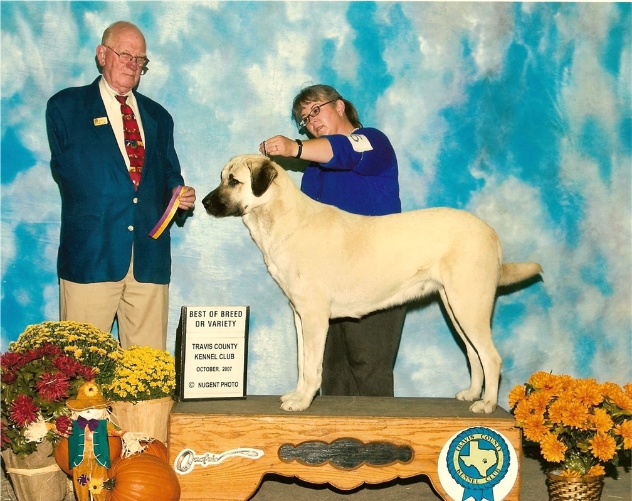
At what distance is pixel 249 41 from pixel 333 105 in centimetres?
101

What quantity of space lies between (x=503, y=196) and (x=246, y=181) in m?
2.37

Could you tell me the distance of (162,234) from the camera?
4688mm

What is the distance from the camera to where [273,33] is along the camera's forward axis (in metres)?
5.20

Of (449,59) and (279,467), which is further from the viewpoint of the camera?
(449,59)

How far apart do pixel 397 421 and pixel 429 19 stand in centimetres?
322

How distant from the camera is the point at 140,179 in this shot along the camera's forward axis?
4.57 meters

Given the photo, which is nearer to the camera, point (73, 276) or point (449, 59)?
point (73, 276)

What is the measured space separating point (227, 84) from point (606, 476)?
162 inches

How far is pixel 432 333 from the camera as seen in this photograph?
5520mm

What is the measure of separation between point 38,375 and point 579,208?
4.26m

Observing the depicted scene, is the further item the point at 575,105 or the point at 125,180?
the point at 575,105

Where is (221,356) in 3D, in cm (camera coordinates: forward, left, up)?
(411, 59, -66)

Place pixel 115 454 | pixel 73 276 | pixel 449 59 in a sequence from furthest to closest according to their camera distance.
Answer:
pixel 449 59, pixel 73 276, pixel 115 454

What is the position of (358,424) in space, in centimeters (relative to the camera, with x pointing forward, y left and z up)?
(379, -24, -99)

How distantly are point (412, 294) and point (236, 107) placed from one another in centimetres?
212

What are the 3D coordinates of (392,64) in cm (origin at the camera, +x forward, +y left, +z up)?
(530, -61, 148)

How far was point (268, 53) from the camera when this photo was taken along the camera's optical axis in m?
5.22

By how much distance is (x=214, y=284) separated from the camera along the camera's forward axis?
17.5ft

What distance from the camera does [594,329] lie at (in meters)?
5.54

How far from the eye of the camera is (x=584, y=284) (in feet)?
18.1

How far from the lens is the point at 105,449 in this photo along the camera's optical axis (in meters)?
3.59

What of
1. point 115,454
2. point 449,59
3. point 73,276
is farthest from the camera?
point 449,59
